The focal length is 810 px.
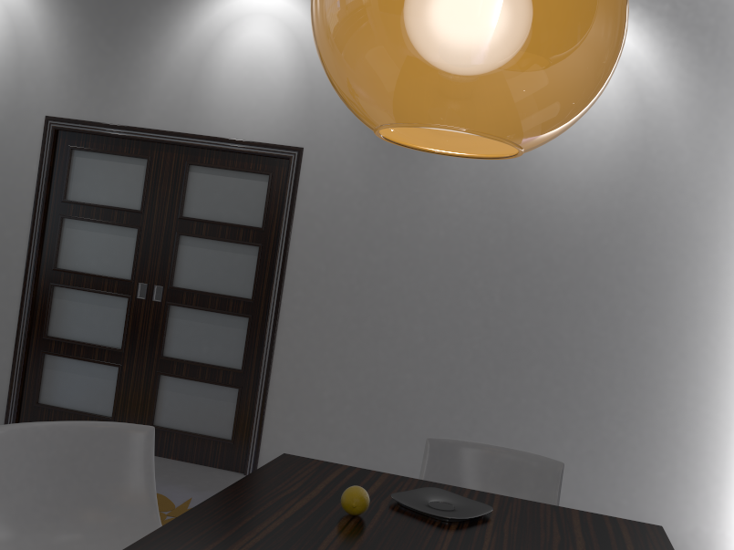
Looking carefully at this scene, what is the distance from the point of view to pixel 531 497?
9.30 feet

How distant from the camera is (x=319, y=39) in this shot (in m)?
0.89

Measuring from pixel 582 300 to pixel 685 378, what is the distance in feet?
2.36

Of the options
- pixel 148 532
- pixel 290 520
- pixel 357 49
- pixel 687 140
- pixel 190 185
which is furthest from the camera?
pixel 190 185

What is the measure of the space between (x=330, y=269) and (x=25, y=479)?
286cm

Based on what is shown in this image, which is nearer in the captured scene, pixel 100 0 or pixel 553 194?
pixel 553 194

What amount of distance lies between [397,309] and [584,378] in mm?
1175

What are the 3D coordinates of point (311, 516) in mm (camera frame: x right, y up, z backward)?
(-130, -564, -1876)

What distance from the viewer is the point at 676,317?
178 inches

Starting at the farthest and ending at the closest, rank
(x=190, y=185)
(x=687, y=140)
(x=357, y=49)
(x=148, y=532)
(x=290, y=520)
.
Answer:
(x=190, y=185), (x=687, y=140), (x=148, y=532), (x=290, y=520), (x=357, y=49)

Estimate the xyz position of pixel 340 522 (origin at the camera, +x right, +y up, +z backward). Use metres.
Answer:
(-0.06, -0.57, -1.86)

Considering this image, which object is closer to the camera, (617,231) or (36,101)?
(617,231)

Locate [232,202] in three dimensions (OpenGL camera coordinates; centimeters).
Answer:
(-85, 46, -515)

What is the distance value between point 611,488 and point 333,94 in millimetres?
2862

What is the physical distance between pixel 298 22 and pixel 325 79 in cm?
40

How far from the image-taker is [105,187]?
5339 millimetres

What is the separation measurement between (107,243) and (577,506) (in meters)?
3.36

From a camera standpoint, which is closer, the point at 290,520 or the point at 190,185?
the point at 290,520

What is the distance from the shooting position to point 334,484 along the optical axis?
2179 mm

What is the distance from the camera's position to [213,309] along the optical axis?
513cm

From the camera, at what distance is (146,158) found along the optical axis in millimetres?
5257

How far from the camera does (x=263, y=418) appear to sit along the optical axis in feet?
16.5

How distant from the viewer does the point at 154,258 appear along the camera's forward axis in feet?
17.2
